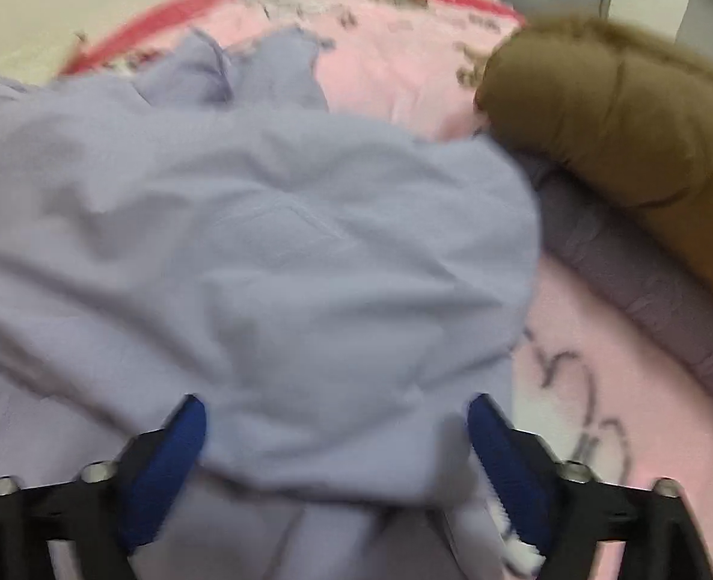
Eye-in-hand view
[request] Which one's nearer, the spot at [405, 329] or the spot at [511, 181]?
[reply] The spot at [405, 329] and the spot at [511, 181] differ in depth, and the closer of them is the spot at [405, 329].
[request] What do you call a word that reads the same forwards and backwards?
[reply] A palindrome
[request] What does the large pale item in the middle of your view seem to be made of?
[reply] It seems to be made of a soft, creased woven fabric.
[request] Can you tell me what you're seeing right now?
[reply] I see a crumpled pale lilac-grey piece of cloth between my gripper's fingers, lying on a pink patterned cover, with a puffy brown item to the right.
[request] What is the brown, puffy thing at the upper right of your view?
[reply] Something padded, like a folded puffy jacket
[request] What distance is the brown puffy coat at pixel [639, 162] from the camera at?
[reply] Relative to the camera, the brown puffy coat at pixel [639, 162] sits at a depth of 6.6in.
